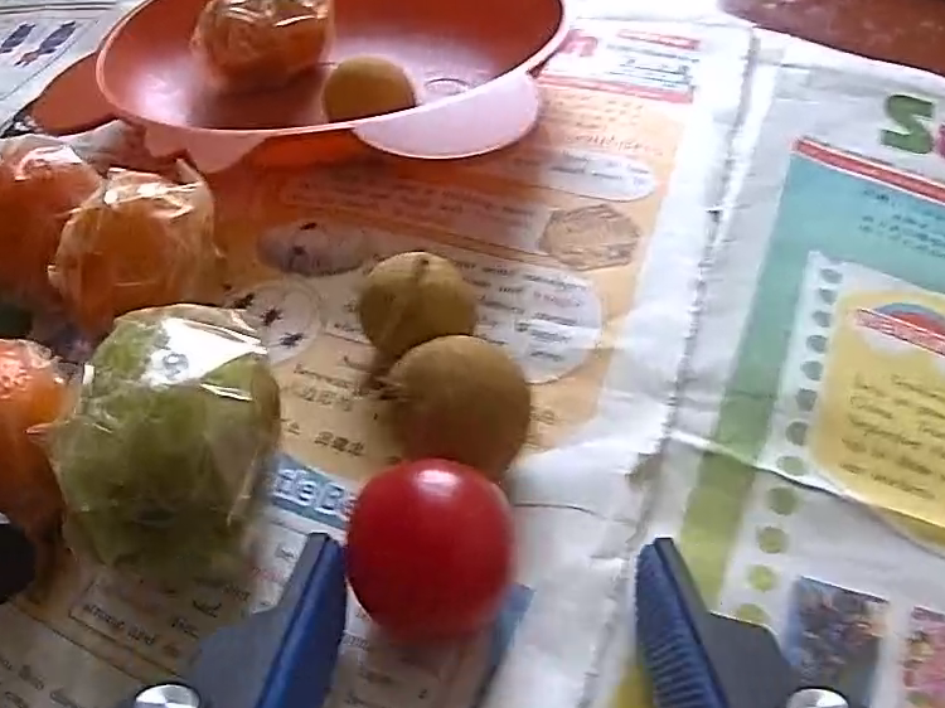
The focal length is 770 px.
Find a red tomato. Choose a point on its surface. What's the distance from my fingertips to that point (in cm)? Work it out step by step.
Where the fingertips would meet: pixel (495, 582), depth ≈ 12.9 cm
Red tomato: pixel (432, 528), depth ≈ 11.3 cm
Forward = object depth - fingertip depth = 11.3 - 12.9 = -1.6 cm
Right of the fingertips ≈ -0.9 cm
Down from the fingertips ≈ -1.3 cm
Total distance = sqrt(forward^2 + right^2 + down^2) = sqrt((-1.6)^2 + (-0.9)^2 + (-1.3)^2) = 2.2 cm
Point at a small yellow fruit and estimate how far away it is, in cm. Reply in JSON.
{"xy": [362, 85], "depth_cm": 19.7}
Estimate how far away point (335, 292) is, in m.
0.178
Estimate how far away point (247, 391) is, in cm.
11.9
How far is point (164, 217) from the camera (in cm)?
15.0
